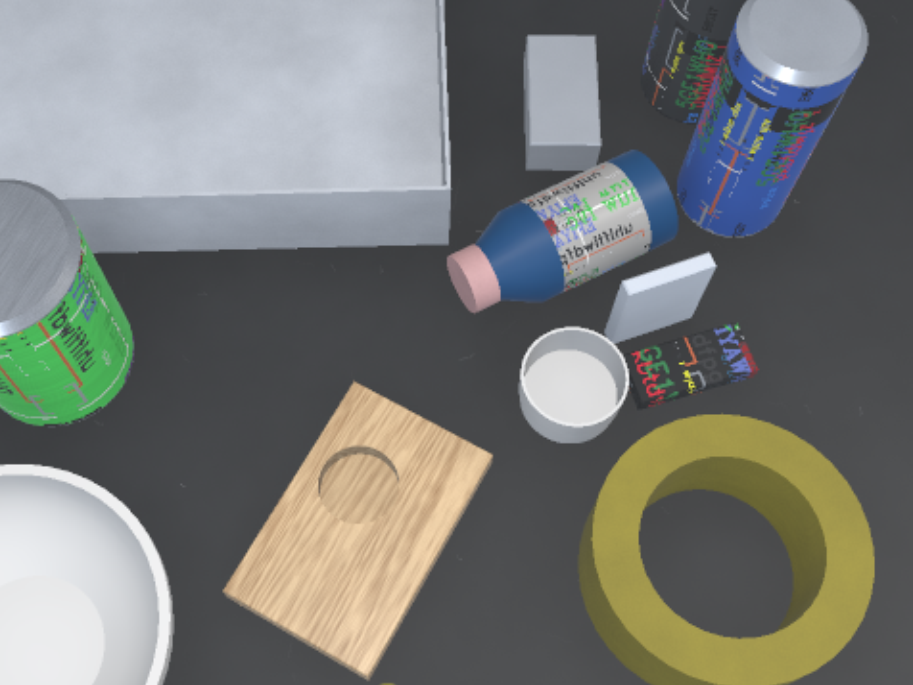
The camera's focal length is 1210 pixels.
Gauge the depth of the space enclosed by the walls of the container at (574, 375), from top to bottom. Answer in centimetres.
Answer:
2.1 cm
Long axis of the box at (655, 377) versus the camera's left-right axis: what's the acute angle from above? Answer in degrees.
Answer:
18 degrees
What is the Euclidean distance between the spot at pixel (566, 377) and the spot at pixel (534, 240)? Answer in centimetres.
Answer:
6.7 cm
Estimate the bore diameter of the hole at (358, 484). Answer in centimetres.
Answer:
3.7 cm
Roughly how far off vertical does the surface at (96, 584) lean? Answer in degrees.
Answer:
60 degrees
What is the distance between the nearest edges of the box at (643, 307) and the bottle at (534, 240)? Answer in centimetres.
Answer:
2.1 cm
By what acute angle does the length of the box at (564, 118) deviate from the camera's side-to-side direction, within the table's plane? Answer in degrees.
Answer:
90 degrees
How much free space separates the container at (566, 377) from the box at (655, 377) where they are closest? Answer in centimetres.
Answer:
0.5 cm
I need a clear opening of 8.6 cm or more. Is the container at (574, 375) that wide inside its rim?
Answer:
No
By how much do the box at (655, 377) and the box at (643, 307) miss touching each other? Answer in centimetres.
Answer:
0.9 cm
